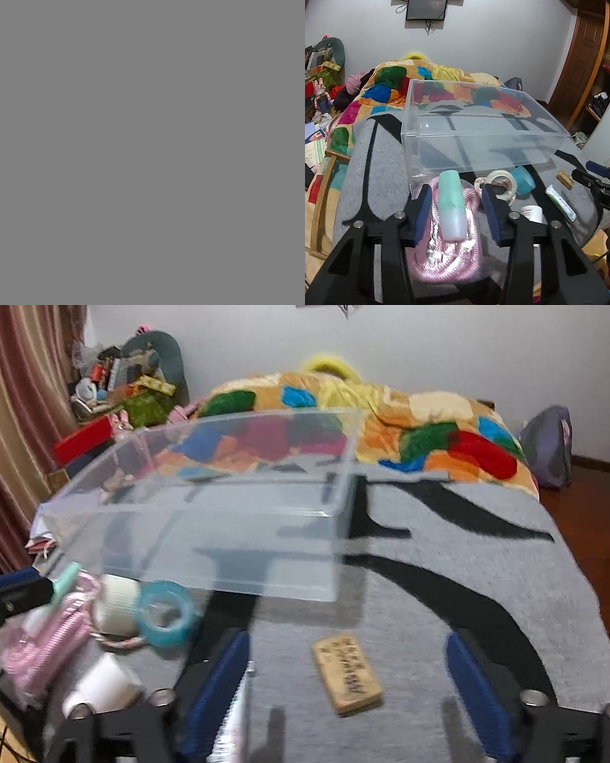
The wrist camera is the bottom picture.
| nearest pick (the wooden block @ [347, 672], the tube @ [230, 741]) | The tube |
| width of the wooden block @ [347, 672] | 2.4 centimeters |
| real distance the wooden block @ [347, 672] to the blue tape roll @ [166, 613] | 13.2 centimeters |
